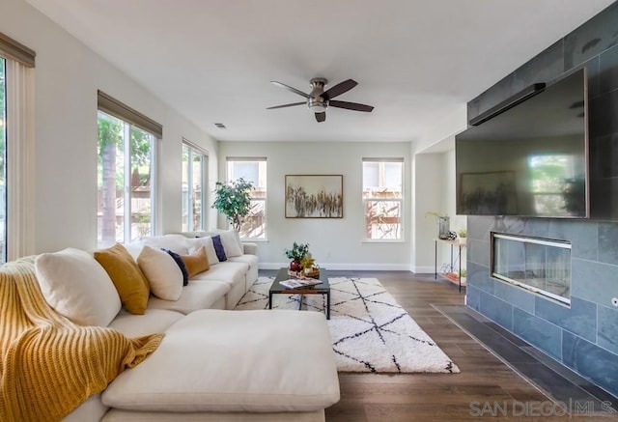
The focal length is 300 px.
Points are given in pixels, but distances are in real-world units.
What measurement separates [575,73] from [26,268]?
3423 millimetres

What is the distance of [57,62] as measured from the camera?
2.12 m

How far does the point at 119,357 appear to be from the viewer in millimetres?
1336

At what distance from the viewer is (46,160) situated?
2035 millimetres

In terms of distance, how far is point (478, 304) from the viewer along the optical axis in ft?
11.1

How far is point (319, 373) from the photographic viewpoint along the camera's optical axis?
1312 mm

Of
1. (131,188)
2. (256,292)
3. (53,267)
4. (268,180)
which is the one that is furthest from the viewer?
(268,180)

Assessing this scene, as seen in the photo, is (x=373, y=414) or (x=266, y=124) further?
(x=266, y=124)

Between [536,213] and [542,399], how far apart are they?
4.13ft

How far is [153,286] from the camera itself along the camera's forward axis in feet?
7.49

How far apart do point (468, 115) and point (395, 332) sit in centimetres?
264

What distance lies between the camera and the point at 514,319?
2797 mm

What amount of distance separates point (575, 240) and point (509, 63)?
158 centimetres

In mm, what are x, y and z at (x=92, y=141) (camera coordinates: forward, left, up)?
(2486, 1818, 583)

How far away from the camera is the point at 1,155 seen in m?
1.83

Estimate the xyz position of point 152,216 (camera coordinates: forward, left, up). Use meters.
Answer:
(3.56, 1.88, -0.07)

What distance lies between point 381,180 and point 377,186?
0.16m

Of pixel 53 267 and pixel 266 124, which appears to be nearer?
pixel 53 267

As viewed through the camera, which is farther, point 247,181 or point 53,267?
point 247,181

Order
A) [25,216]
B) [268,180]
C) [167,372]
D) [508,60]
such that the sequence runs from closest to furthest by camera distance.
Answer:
[167,372] → [25,216] → [508,60] → [268,180]

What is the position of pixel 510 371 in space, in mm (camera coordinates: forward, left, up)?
(2164, -1469, -1170)

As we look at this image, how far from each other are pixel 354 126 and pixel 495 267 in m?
2.70

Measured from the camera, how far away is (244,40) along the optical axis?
87.9 inches
